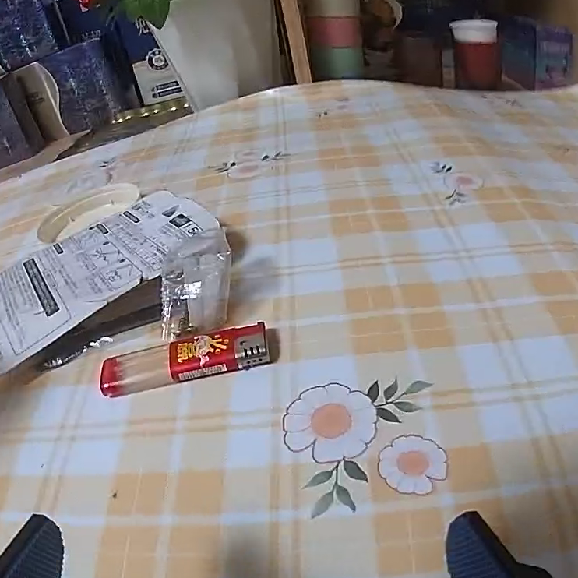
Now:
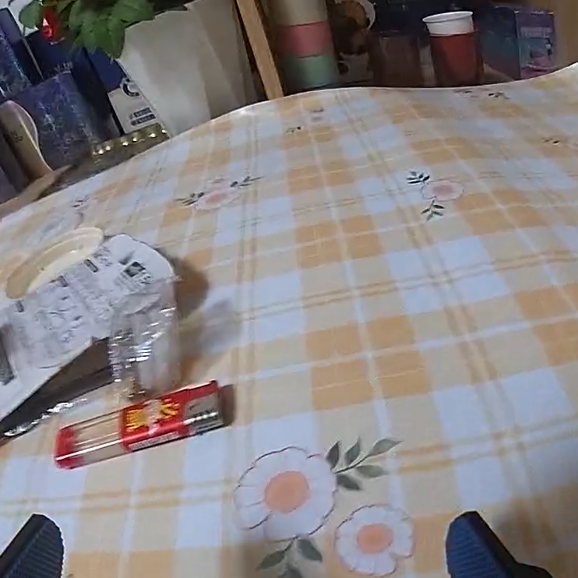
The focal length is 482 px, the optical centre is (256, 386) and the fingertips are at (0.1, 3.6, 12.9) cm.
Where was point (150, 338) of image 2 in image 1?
[201, 280]
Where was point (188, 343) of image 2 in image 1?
[230, 292]
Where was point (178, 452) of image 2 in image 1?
[225, 384]
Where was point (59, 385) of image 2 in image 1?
[101, 322]
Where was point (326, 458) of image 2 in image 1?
[367, 394]
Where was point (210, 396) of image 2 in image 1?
[258, 334]
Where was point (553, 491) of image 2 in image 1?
[563, 433]
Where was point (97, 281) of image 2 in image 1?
[140, 230]
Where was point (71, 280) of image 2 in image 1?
[110, 228]
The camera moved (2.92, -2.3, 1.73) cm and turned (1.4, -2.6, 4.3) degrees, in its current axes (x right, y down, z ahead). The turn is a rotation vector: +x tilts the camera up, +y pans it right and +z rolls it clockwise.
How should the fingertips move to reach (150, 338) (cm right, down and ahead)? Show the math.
In image 1: (201, 280)
Lens distortion: small
Corrected for the turn = (201, 280) rotated by (-1.4, 2.6, -4.3) degrees = (216, 296)
Disparity in x = 216 - 150 = 66 px
Pixels from centre = 216 - 256 = -40 px
Depth = (focal length * move right - pixels from centre * move ahead) / disparity = (482 * 2.92 - (-40) * 1.73) / 66 = (1407.44 - (-69.2)) / 66 = 1476.64 / 66 = 22.4 cm
Right of the camera ~ -5.1 cm
Down from the camera ~ -2.3 cm
From the fingertips = (right, down, depth) - fingertips = (-5.1, -2.3, 22.4) - (0.1, 3.6, 12.9) = (-5.2, -5.9, 9.5) cm
Between the fingers? no
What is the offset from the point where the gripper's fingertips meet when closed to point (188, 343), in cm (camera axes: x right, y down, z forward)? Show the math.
In image 1: (230, 292)
Lens distortion: small
Corrected for the turn = (230, 292) rotated by (-1.4, 2.6, -4.3) degrees = (245, 306)
Disparity in x = 245 - 188 = 57 px
Pixels from centre = 245 - 256 = -11 px
Depth = (focal length * move right - pixels from centre * move ahead) / disparity = (482 * 2.92 - (-11) * 1.73) / 57 = (1407.44 - (-19.03)) / 57 = 1426.47 / 57 = 25.0 cm
Right of the camera = (x - centre x) * depth / focal length = (188 - 256) * 25.0 / 482 = -3.5 cm
Down from the camera = (y - centre y) * depth / focal length = (343 - 386) * 25.0 / 482 = -2.2 cm
From the fingertips = (right, down, depth) - fingertips = (-3.5, -2.2, 25.0) - (0.1, 3.6, 12.9) = (-3.6, -5.8, 12.1) cm
Between the fingers? no
